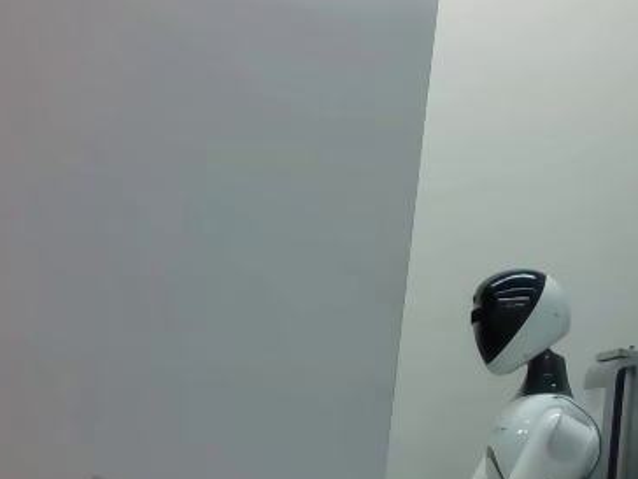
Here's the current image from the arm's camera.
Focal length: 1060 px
- How far back is point (635, 293) relative to point (332, 397), as seen by the camera?
- Approx. 1.90 m
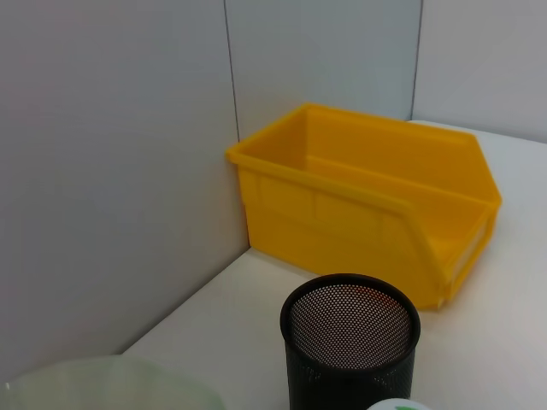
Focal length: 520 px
- How far back is point (225, 243) relative to point (207, 349), as seen by the camera?
- Approx. 0.08 m
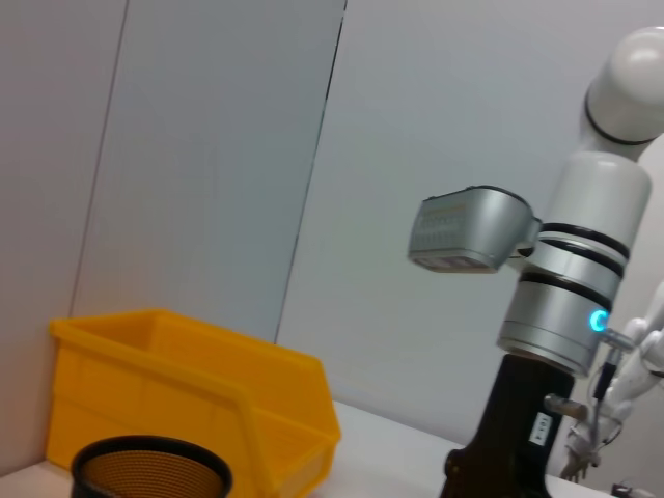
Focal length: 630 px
- How far back is point (61, 313) relative to point (616, 264), as seen by the camera?
- Approx. 0.08 m
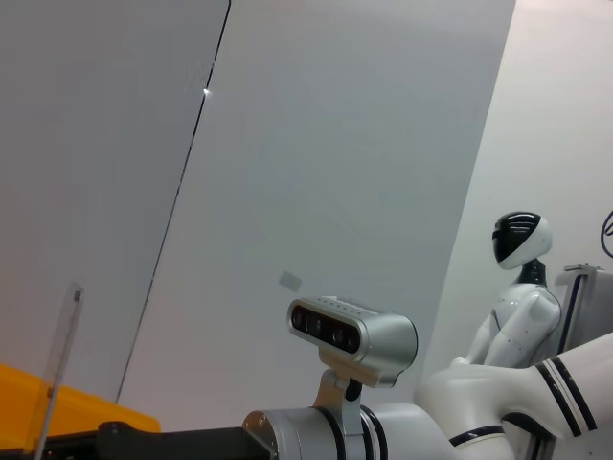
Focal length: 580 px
- How far back is point (580, 100) relative to point (523, 447), as seen by the camera?
- Approx. 0.60 m
